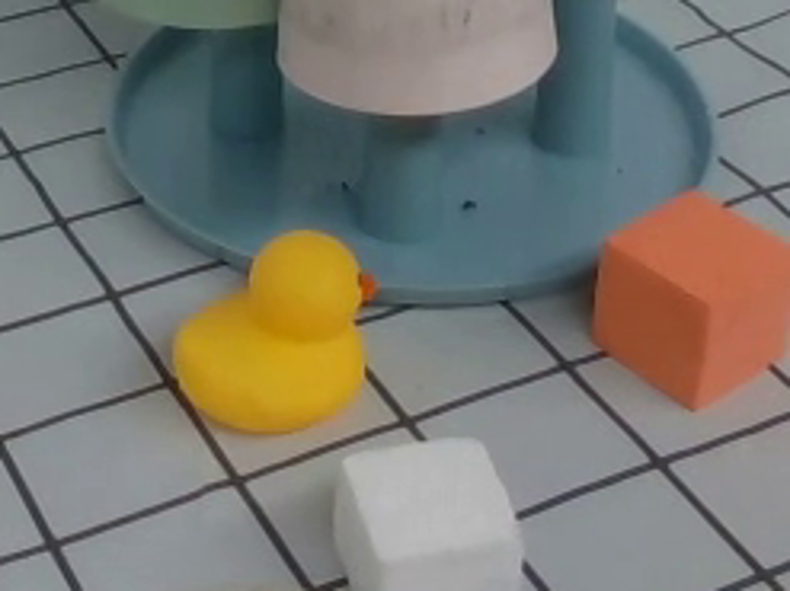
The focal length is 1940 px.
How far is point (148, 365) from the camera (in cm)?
52.4
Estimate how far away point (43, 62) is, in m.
0.665
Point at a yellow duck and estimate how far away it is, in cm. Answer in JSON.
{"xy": [267, 359], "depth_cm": 49.3}
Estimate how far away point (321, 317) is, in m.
0.491
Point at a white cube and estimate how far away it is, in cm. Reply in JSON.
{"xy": [430, 541], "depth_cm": 42.3}
